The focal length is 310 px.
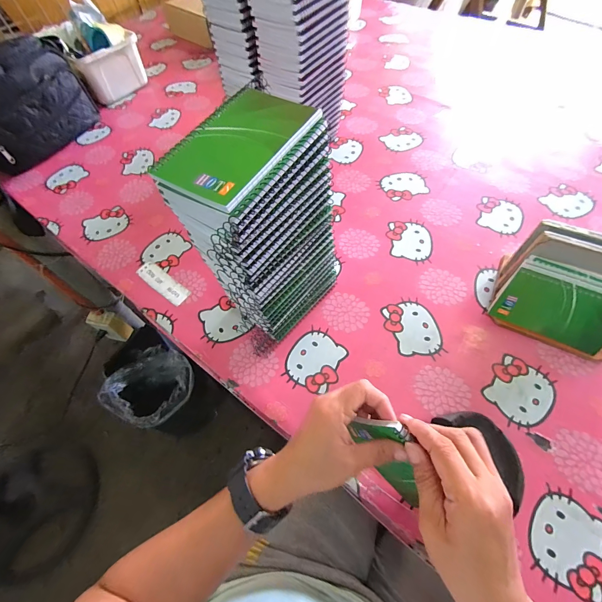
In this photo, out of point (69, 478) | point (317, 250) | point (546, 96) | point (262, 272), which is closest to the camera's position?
point (262, 272)

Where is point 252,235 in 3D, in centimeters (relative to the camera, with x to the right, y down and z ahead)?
(-4.0, -5.4, 25.1)

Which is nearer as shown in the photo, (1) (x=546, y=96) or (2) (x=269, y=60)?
(2) (x=269, y=60)

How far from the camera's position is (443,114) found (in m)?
0.683

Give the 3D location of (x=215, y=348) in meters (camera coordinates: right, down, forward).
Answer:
(-0.121, 0.067, 0.436)

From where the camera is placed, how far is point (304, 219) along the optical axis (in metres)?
0.310

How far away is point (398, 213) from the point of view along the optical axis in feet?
1.772

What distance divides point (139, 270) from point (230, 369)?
0.784ft

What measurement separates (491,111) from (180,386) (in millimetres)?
1048

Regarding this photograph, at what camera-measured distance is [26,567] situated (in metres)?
1.027

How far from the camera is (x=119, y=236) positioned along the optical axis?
1.815 feet

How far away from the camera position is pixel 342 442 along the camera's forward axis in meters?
0.252

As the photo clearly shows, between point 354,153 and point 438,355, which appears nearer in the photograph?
point 438,355

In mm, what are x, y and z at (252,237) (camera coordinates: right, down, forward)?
(-40, -52, 254)

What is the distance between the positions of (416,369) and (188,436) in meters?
1.070

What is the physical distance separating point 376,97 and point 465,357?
63.8 centimetres

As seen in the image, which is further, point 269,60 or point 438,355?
point 269,60

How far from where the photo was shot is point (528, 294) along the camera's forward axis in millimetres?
393

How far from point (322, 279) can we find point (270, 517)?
27.8 centimetres

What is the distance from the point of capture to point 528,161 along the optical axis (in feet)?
1.924

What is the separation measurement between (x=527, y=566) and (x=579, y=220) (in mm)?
512

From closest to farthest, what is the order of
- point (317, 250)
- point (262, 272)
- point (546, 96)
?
1. point (262, 272)
2. point (317, 250)
3. point (546, 96)

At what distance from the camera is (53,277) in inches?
30.33
